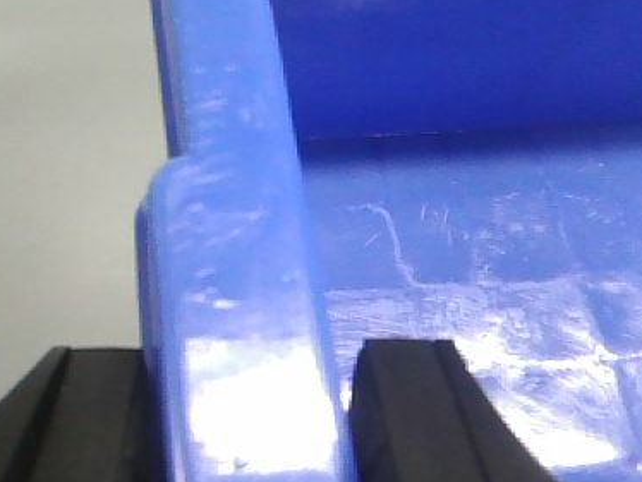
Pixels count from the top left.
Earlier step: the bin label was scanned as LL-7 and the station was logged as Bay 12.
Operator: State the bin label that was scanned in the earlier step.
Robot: LL-7
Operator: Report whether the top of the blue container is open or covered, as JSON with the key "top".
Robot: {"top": "open"}
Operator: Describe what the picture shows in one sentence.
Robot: A close-up view shows two dark gripper fingers on either side of the rim of a shiny, scuffed blue plastic bin, with a plain pale surface to the left.
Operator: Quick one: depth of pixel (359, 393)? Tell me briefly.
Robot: Approximately 10.3 cm.
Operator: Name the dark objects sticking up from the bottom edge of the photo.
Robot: gripper fingers
